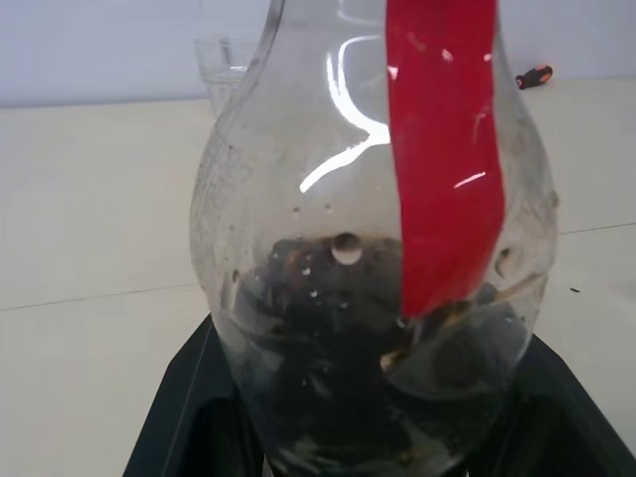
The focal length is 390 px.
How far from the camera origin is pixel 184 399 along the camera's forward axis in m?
0.06

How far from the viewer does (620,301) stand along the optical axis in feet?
0.63

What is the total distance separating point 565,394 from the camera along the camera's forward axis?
6.6 centimetres

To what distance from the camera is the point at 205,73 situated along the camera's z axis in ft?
1.37

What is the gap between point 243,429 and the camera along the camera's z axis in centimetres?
6.5

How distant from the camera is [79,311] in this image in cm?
19.0

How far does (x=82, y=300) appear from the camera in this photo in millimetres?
196

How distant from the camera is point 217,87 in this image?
0.40 m

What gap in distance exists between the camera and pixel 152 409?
0.06 metres
